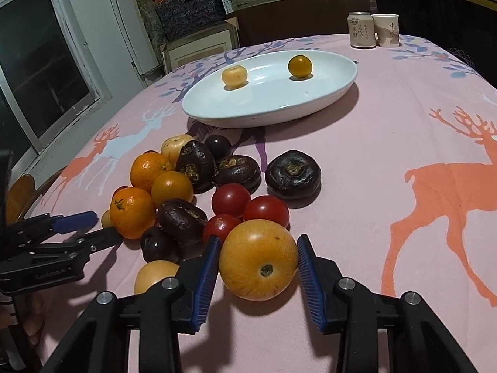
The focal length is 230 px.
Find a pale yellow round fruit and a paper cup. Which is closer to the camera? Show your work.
Pale yellow round fruit: at (259, 257), depth ≈ 10.6 cm
Paper cup: at (386, 25), depth ≈ 37.5 cm
Comparison: 10.6 < 37.5
Answer: pale yellow round fruit
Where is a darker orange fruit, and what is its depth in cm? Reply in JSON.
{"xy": [132, 205], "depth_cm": 16.7}
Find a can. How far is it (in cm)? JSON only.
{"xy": [361, 30], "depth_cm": 40.2}
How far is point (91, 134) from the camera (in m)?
1.131
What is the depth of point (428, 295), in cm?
9.4
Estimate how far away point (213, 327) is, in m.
0.118
